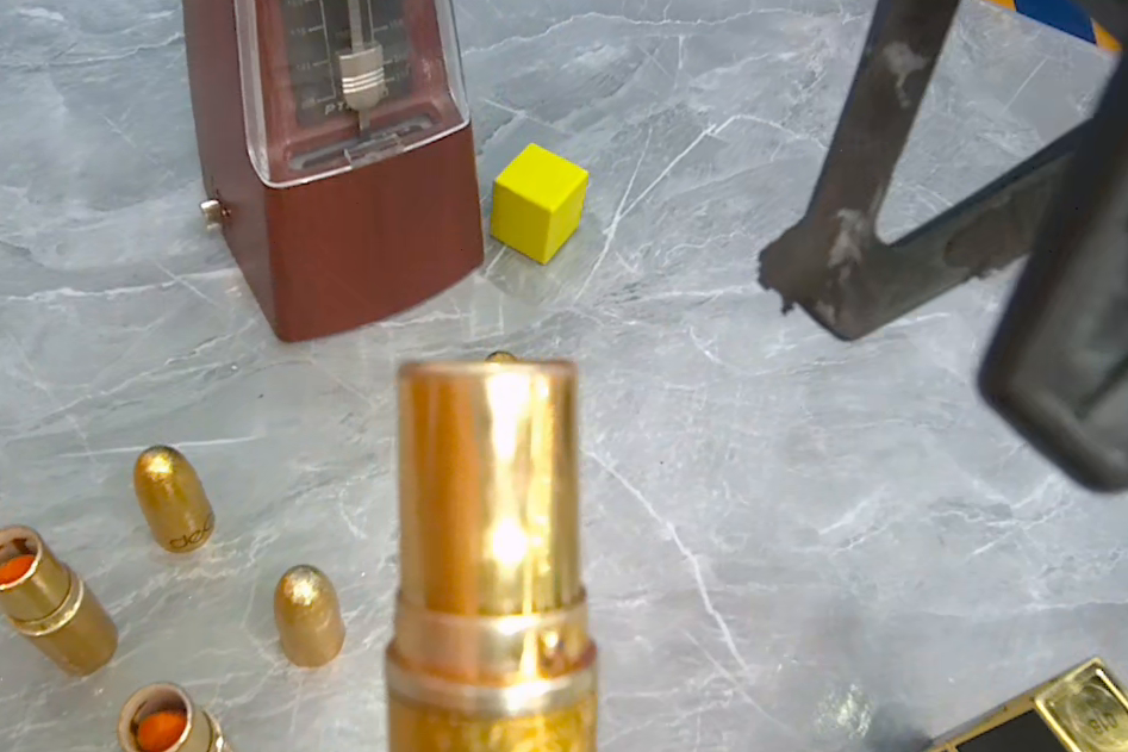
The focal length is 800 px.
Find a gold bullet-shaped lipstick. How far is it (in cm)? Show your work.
Location: (493, 703)
Edges: (390, 737), (595, 731)
Apparent size = √((595 - 390)² + (737 - 731)²) = 205 px
Real size ≈ 1.8 cm
Depth = focal length × real size / apparent size = 800 × 1.8 / 205 = 7.0 cm
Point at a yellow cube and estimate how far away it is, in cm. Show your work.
Location: (541, 187)
Edges: (496, 182), (578, 223)
Apparent size = √((578 - 496)² + (223 - 182)²) = 92 px
Real size ≈ 3.7 cm
Depth = focal length × real size / apparent size = 800 × 3.7 / 92 = 32.2 cm
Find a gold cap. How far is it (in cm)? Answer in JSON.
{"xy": [168, 485], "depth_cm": 23.9}
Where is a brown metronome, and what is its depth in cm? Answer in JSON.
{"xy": [335, 132], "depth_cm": 26.8}
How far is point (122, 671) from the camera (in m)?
0.241
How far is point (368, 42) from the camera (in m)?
0.252
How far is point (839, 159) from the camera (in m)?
0.126
